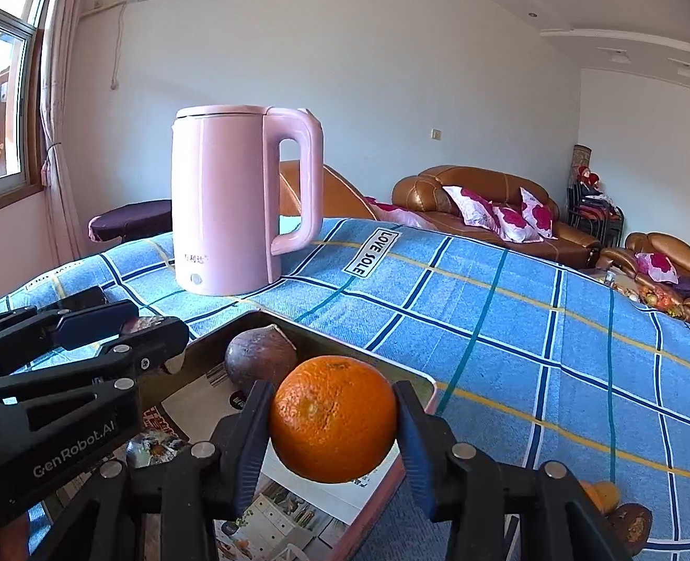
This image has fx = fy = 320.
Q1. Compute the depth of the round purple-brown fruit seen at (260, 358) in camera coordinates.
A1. 18.9 cm.

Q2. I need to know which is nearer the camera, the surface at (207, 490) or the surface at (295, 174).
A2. The surface at (207, 490).

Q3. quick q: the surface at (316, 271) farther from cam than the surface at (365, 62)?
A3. Nope.

